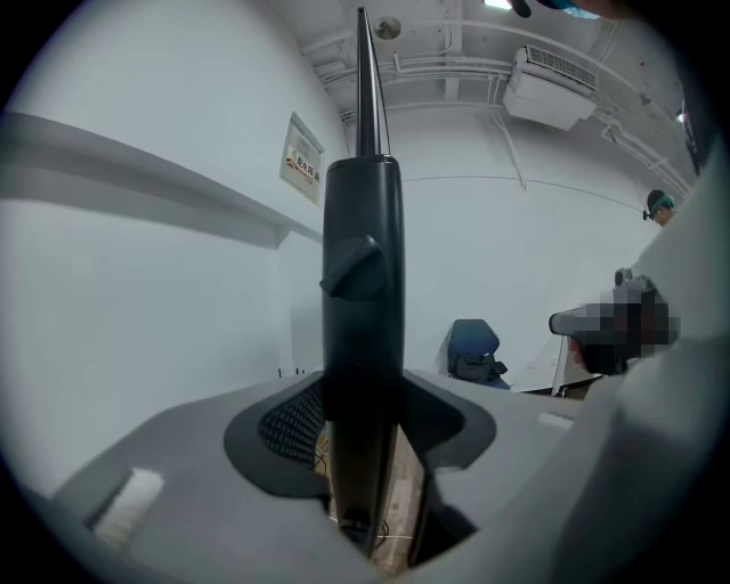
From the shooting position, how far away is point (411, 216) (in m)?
1.529

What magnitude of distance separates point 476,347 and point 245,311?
5.296ft

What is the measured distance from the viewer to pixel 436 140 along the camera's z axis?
55.91 inches

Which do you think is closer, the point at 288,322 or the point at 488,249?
the point at 288,322

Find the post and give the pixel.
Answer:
(363, 285)

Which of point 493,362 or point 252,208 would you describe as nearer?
point 252,208

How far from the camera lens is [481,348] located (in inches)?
47.22

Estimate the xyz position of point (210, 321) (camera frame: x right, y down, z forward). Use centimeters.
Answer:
(-62.2, 13.0, 56.2)

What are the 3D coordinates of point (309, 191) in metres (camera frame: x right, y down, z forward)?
(-0.379, -0.704, 1.105)

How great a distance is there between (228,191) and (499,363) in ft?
6.431

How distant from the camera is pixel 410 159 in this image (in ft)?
4.947

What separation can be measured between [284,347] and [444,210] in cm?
172.5

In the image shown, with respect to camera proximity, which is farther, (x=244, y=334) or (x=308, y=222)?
(x=308, y=222)

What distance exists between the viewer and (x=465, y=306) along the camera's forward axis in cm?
141.4

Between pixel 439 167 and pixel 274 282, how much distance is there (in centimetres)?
182.9

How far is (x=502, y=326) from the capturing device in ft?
4.329

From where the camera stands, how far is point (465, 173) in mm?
1369

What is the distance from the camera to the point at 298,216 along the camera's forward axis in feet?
3.123
